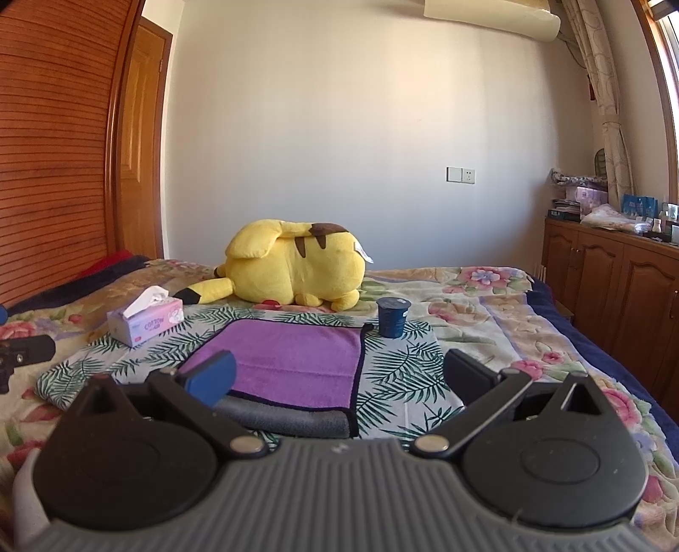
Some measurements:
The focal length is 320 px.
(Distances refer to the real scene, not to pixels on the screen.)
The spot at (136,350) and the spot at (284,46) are 1.92 m apart.
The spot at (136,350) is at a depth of 0.49 m.
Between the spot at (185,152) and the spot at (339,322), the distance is 1.80 m.
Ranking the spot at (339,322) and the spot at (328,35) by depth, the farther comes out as the spot at (328,35).
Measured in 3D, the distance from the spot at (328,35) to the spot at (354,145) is 0.77 m.
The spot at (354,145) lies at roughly 1.69 m from the camera.
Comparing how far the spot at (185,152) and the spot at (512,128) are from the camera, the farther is the spot at (185,152).
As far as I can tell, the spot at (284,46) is 1.55 m from the camera.
